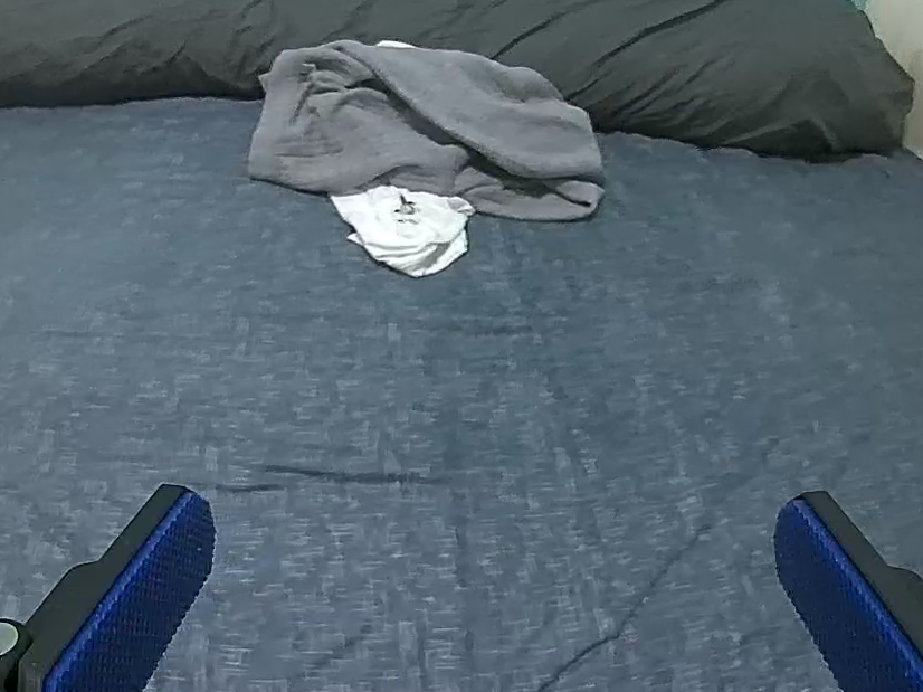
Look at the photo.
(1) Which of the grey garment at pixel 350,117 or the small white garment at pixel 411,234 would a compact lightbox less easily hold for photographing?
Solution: The grey garment.
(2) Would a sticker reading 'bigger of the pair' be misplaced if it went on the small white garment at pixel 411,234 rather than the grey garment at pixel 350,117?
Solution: Yes.
